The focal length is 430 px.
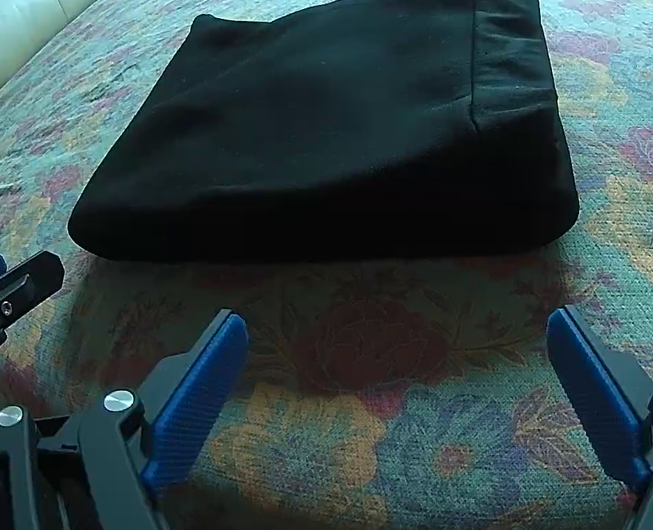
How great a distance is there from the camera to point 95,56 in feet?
2.137

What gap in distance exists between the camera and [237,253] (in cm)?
22.4

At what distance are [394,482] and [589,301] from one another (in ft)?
0.372

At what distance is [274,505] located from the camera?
0.532 ft

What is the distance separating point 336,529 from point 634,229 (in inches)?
7.61

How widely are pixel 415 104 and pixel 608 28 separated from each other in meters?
0.246

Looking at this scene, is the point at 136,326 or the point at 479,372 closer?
the point at 479,372

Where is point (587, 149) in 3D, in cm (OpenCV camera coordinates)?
(14.9, -6.4, 20.8)

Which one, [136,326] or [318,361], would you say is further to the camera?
[136,326]

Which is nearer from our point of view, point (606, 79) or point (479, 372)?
point (479, 372)

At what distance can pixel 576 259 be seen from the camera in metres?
0.176

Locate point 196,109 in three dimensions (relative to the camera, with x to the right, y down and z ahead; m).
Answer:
(-0.083, -0.092, 0.245)

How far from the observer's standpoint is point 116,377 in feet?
0.729

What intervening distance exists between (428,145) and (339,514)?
0.503 feet

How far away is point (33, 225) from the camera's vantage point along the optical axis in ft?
1.147

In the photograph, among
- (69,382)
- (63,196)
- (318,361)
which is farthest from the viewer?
(63,196)

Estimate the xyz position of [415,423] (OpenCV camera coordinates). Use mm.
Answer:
(33, 65, 164)

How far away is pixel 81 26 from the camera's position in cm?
86.6

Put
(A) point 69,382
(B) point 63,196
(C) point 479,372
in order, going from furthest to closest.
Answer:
(B) point 63,196 > (A) point 69,382 > (C) point 479,372

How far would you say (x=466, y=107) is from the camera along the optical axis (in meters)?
0.166

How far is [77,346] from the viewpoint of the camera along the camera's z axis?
245 mm

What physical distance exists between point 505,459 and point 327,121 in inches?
6.61

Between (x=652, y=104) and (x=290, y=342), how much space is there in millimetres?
267
